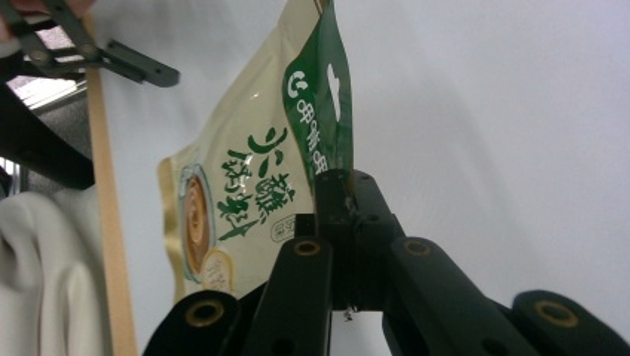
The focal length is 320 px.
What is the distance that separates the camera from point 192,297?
2.38 inches

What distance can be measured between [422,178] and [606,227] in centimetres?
9.7

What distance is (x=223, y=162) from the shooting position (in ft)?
0.69

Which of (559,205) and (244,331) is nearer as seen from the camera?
(244,331)

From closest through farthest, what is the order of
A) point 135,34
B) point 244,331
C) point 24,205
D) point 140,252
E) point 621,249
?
point 244,331, point 621,249, point 140,252, point 135,34, point 24,205

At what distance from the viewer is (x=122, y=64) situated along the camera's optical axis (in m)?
0.19

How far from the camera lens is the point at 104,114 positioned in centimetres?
25.9

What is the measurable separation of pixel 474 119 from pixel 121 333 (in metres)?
0.27

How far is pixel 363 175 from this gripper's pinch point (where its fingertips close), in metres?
0.02

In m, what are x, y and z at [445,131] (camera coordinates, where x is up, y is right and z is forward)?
(0.029, 0.082, 0.202)

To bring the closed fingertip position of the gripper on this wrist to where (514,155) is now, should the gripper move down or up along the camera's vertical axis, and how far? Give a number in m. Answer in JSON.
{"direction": "up", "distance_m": 0.020}

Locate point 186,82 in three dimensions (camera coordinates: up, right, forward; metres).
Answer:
(0.075, -0.100, 0.251)

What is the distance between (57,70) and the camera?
0.575 feet

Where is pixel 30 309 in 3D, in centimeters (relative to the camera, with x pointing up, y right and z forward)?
(-10.4, -22.4, 25.3)

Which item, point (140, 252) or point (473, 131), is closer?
point (473, 131)

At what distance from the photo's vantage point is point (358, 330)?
0.593 feet

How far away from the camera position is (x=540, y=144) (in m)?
0.19

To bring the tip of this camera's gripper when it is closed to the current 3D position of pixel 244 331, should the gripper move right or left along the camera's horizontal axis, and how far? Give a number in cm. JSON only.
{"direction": "left", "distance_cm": 2.2}

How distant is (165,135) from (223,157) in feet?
0.21

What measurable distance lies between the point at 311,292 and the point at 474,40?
22.0 cm

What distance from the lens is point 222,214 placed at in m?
0.20

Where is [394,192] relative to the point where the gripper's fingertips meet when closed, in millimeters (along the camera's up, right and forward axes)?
(-2, 40, 85)

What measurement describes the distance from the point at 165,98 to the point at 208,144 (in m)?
0.07

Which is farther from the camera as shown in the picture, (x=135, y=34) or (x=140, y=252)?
(x=135, y=34)

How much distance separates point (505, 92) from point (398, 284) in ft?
0.60

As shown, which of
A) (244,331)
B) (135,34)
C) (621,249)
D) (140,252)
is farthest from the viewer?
(135,34)

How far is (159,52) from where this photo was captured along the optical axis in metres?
0.27
